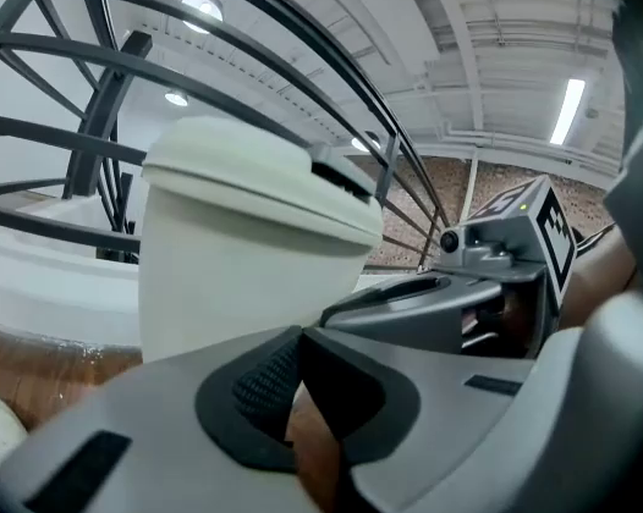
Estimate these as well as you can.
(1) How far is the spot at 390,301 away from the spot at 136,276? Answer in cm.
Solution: The distance is about 61.0 centimeters.
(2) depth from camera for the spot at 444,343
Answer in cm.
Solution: Estimated at 8.4 centimeters.
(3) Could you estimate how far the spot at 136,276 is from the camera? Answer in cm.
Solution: That's 37.1 centimeters.
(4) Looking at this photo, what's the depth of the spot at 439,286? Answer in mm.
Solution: Roughly 108 millimeters from the viewpoint.
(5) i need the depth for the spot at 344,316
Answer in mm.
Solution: The camera is 92 millimeters from the spot at 344,316.
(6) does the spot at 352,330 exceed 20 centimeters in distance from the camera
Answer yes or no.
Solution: no
